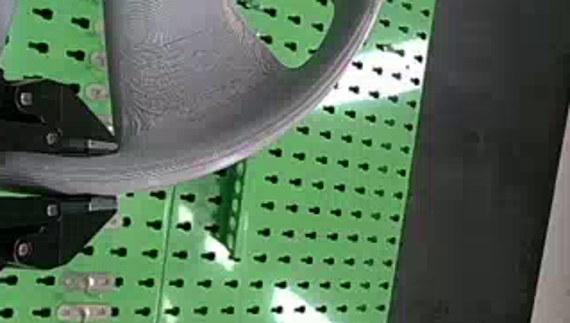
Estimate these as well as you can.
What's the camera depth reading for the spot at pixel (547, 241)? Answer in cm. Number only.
120.1

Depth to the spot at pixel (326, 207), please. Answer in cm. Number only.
76.3

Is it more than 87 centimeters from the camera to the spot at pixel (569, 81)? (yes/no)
Yes.

